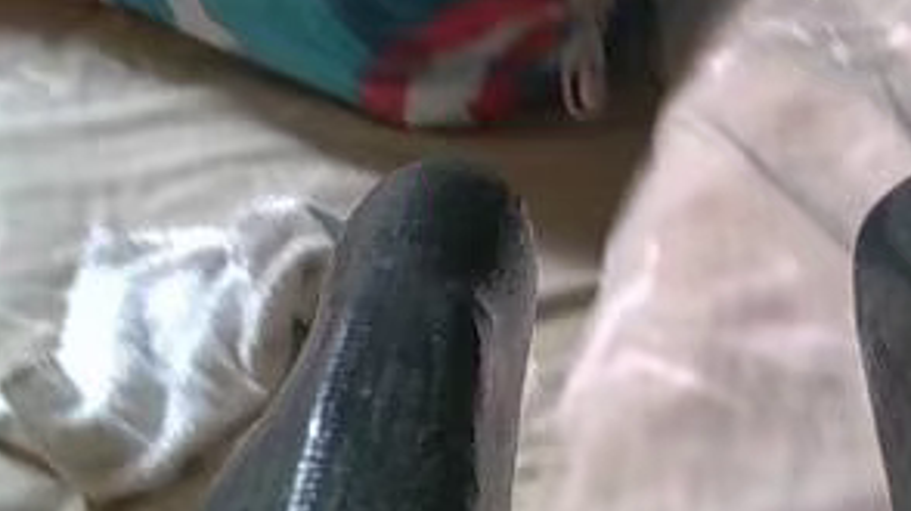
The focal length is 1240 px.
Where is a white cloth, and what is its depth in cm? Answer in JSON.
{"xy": [171, 354], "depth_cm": 53.6}
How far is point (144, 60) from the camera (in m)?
0.755
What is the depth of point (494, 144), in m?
0.651
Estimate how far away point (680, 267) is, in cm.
44.9
